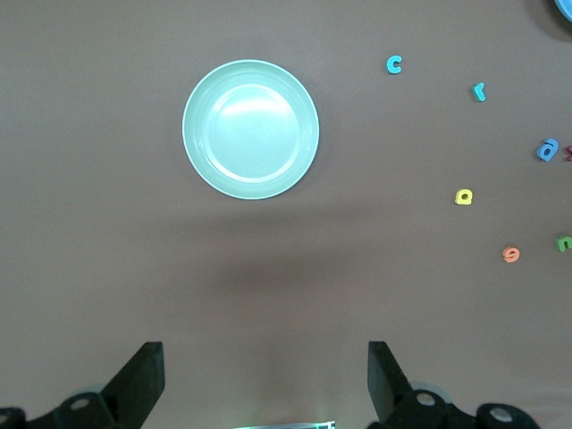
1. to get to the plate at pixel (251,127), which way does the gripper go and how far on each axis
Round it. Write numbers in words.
Five centimetres left, seventeen centimetres up, thirty-seven centimetres forward.
